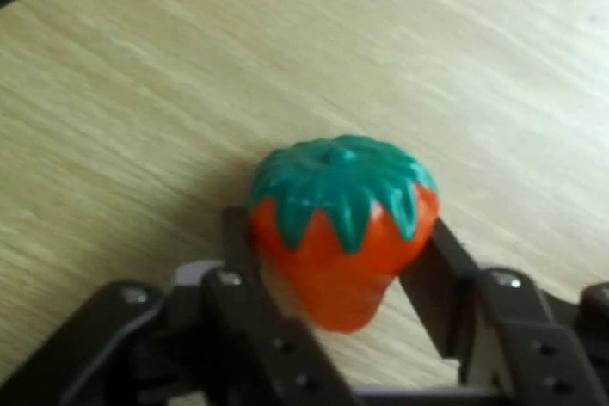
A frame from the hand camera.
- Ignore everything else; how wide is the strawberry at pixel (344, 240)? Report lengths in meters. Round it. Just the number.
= 0.04
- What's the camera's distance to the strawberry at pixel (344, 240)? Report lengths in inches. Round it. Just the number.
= 5
